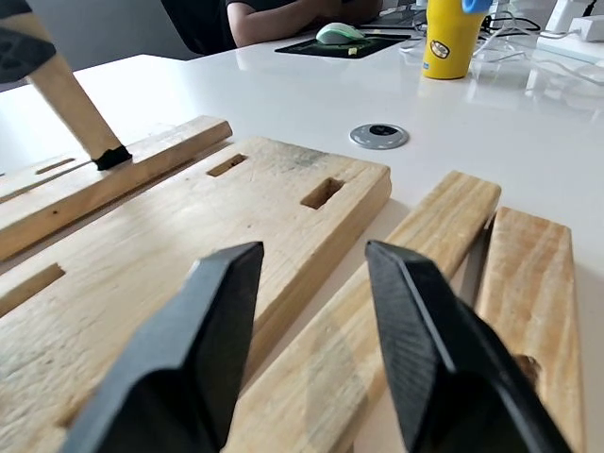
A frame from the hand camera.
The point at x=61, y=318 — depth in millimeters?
125 millimetres.
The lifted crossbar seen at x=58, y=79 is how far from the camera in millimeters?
187 millimetres.
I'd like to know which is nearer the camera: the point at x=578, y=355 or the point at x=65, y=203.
The point at x=578, y=355.
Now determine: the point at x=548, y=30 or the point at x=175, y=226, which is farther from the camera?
The point at x=548, y=30.
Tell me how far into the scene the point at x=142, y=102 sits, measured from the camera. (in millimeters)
451 millimetres.
